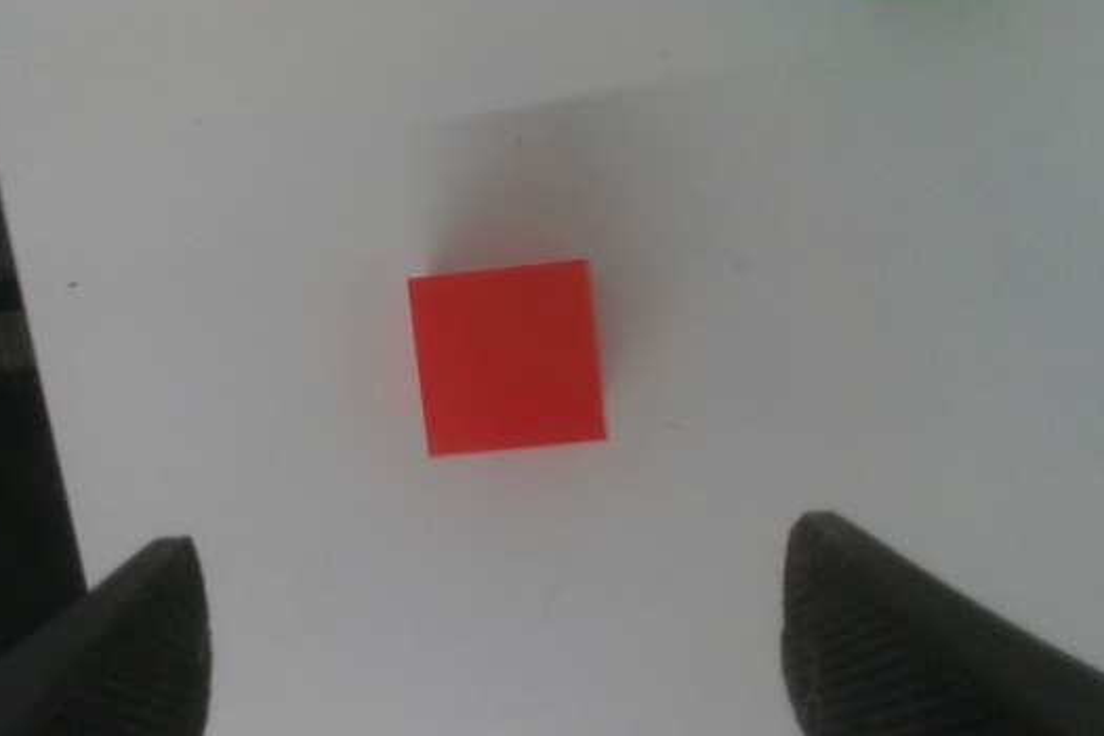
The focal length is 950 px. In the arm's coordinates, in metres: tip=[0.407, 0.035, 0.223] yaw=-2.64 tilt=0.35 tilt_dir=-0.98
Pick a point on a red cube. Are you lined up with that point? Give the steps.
Red cube: at (509, 358)
Where the gripper would land: (506, 445)
Error right in the image ≈ 0.002 m
Error up in the image ≈ 0.029 m
Image right, in the arm's axes = (cos(yaw), sin(yaw)) = (cos(-2.64), sin(-2.64)) = (-0.877, -0.481)
Image up, in the arm's axes = (-sin(yaw), cos(yaw)) = (0.481, -0.877)
Move = error right · image right + error up · image up = 0.002 · (-0.877, -0.481) + 0.029 · (0.481, -0.877) = (0.012, -0.026) m
Goal = tip + move = (0.407, 0.035) + (0.012, -0.026) = (0.419, 0.009) m
Distance to move = √(0.012² + (-0.026)²) = 0.029 m
Lined up (within 0.02 m)? 0.029 ≥ 0.02, so no
